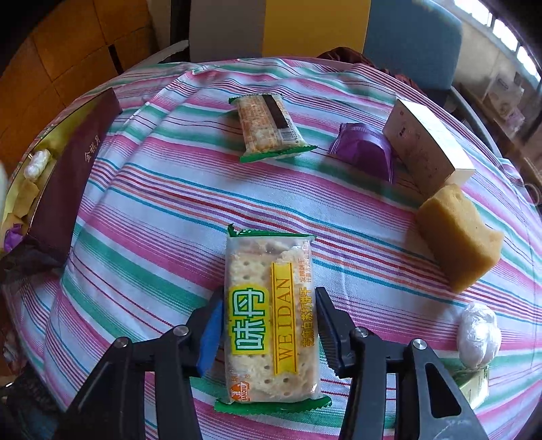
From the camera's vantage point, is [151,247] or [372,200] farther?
[372,200]

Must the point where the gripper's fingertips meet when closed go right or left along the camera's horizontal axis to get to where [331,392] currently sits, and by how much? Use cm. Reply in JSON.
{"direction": "right", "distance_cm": 3.6}

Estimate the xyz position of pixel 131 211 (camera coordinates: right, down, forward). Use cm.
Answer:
(-11.4, -2.0, 14.3)

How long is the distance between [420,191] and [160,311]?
9.45 inches

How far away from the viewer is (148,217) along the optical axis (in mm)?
141

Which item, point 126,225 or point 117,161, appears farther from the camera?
point 117,161

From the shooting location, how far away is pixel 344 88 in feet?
0.756

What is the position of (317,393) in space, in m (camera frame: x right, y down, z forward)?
(0.024, 0.080, 0.081)

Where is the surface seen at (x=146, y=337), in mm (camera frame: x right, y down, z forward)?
(-80, 66, 105)

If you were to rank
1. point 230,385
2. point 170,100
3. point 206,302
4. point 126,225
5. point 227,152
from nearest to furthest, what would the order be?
point 230,385
point 206,302
point 126,225
point 227,152
point 170,100

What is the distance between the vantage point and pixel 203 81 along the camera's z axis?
248mm

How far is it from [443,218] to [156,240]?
20.7cm

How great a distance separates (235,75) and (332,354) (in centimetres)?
33.4

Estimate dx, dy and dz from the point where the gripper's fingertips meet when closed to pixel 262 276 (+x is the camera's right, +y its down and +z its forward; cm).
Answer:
(-0.5, -1.6, -2.4)

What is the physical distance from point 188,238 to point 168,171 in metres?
0.071

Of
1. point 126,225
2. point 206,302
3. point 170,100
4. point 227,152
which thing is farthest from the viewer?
point 170,100

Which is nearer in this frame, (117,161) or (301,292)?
(301,292)

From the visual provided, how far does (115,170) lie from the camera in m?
0.176

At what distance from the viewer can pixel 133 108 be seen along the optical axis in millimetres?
227

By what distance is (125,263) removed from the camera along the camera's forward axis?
0.411 ft

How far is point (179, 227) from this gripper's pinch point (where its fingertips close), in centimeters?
7.9

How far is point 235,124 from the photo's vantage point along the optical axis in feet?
0.613

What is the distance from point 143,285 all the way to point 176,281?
0.086 ft

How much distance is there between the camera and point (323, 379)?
99 mm

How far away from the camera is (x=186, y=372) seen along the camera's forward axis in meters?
0.059

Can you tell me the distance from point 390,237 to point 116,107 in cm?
38.4

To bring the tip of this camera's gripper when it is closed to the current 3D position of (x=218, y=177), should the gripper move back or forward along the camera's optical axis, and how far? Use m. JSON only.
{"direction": "forward", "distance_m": 0.029}
